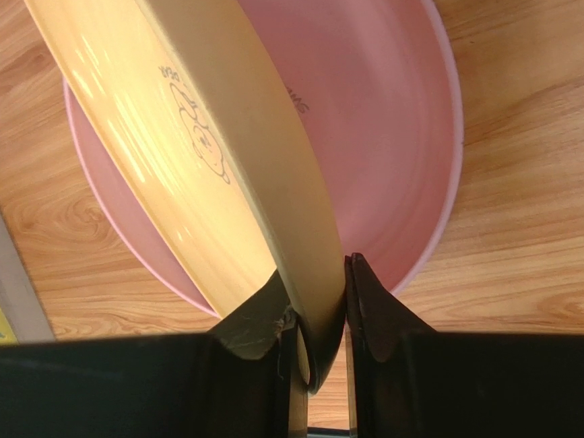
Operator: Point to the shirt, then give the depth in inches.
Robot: I don't see any shirt in this image.
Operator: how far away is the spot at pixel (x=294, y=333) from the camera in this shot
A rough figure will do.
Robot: 3 in
